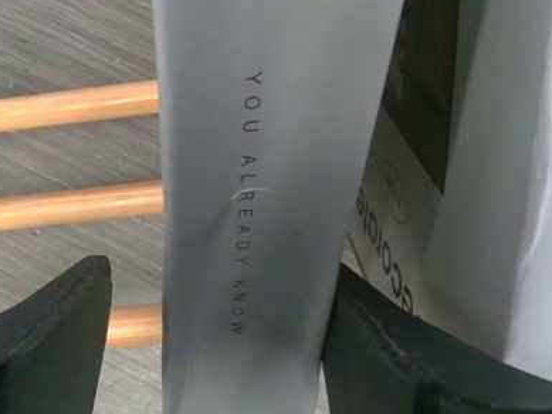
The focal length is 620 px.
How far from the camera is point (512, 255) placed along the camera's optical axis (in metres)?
0.100

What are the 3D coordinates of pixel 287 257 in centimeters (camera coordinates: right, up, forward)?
(0.2, -0.9, 11.2)

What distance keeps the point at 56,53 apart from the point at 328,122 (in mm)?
257

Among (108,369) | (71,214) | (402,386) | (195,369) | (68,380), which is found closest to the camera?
(402,386)

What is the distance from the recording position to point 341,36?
0.285ft

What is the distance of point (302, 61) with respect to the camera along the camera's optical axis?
89mm

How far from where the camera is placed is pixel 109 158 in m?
0.310

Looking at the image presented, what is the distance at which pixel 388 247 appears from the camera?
18.8cm

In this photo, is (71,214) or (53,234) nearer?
(71,214)

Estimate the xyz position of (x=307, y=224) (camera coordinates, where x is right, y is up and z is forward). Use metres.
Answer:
(0.005, -0.003, 0.107)

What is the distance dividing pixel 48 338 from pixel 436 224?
0.286ft

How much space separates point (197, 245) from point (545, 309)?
0.187ft

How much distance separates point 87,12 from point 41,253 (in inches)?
5.03

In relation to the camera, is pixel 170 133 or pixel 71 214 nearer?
pixel 170 133

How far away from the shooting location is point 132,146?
1.017ft

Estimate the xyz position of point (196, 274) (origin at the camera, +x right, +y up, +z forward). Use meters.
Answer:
(-0.015, -0.012, 0.114)

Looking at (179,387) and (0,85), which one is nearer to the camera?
(179,387)

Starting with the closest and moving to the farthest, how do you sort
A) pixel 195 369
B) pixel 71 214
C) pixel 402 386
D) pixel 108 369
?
pixel 402 386
pixel 195 369
pixel 71 214
pixel 108 369

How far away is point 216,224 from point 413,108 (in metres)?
0.067

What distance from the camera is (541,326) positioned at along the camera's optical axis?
0.101 meters

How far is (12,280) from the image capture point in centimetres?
30.7

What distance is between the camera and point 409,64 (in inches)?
5.86

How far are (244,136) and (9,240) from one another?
0.828 ft
